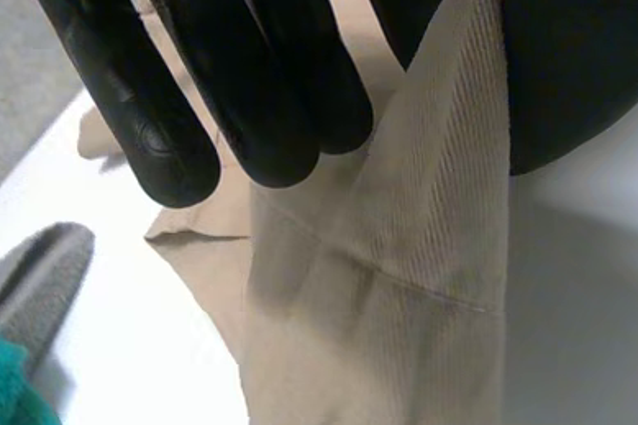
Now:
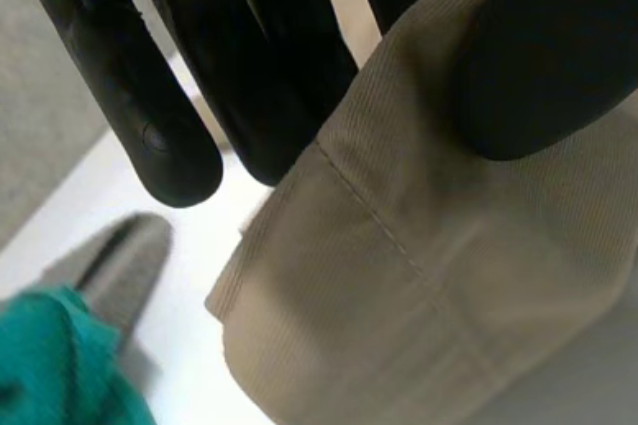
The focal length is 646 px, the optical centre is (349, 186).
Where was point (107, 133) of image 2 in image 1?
[42, 139]
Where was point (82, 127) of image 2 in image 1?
[14, 134]
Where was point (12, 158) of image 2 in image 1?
out of view
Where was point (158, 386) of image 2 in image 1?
[71, 402]
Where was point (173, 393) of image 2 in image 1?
[81, 410]
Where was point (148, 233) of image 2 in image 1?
[68, 244]
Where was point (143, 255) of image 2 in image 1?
[61, 266]
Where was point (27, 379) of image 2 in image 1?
out of view
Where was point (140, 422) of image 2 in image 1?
out of view
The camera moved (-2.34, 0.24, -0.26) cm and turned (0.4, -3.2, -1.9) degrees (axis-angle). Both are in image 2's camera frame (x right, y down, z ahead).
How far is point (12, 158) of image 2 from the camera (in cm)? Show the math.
Same point in image 1: out of view, so can't triangulate
Estimated depth: about 65.1 cm
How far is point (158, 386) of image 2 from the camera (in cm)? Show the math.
Same point in image 1: (71, 402)
Lens distortion: small
Corrected for the turn = (71, 402) rotated by (-0.4, 3.2, 1.9) degrees = (105, 394)
Disparity in x = 105 - 158 = -53 px
Pixels from centre = 105 - 349 = -244 px
Depth = (focal length * move right - pixels from centre * move ahead) / disparity = (646 * (-2.34) - (-244) * (-0.26)) / (-53) = (-1511.64 - 63.44) / (-53) = -1575.08 / (-53) = 29.7 cm
